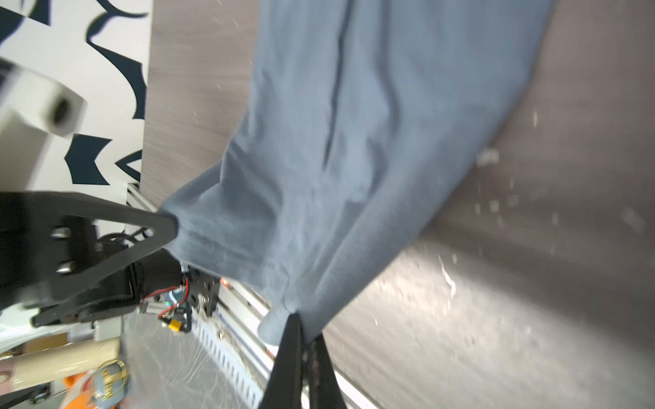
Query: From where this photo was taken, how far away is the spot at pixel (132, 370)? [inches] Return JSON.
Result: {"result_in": 21.4}
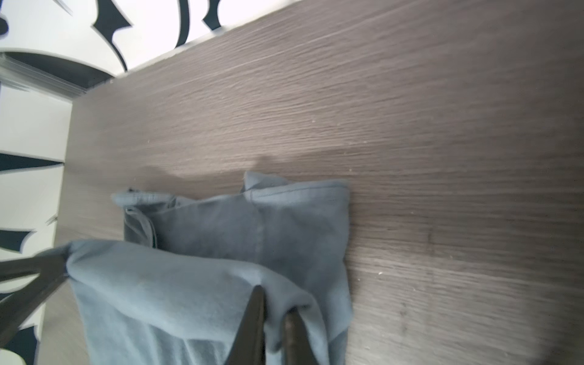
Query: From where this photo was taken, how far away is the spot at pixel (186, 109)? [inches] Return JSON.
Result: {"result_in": 9.9}
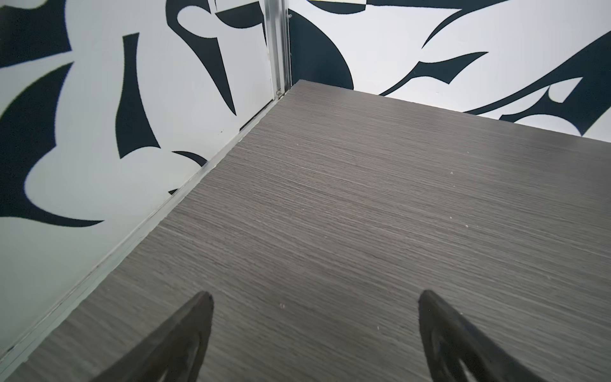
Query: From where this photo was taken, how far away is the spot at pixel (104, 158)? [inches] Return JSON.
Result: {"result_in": 8.5}
